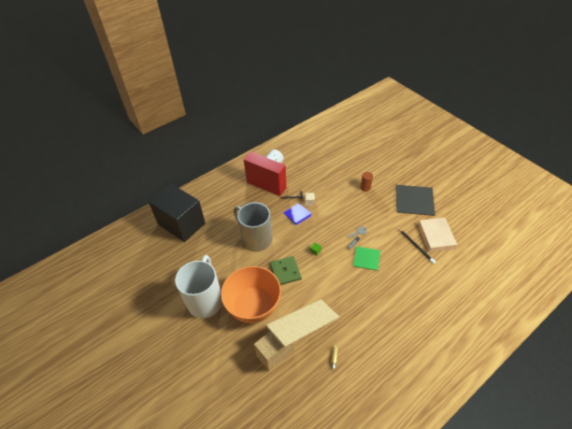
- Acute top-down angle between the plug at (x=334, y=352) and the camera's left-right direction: 80°
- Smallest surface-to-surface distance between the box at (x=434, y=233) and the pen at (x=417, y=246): 0.9 cm
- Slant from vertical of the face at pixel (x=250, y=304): 90°
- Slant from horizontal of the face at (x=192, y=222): 90°
